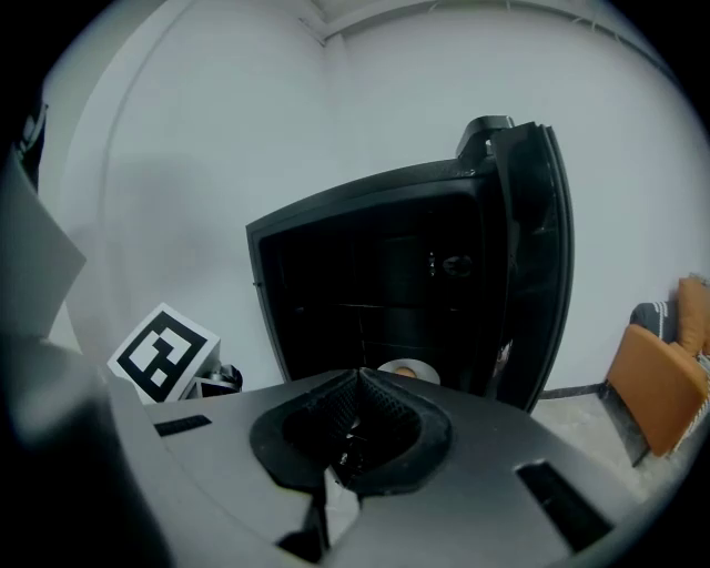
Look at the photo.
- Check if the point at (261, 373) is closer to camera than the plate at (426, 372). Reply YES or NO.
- NO.
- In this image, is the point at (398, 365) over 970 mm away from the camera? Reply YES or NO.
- NO.
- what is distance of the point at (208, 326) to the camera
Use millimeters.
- Approx. 349 mm.
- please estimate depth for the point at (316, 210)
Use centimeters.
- Approx. 20.3 cm.
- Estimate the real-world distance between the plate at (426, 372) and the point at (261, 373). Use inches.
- Approx. 20.2 in.
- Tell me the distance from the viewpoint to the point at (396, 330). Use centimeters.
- Approx. 52.2 cm.
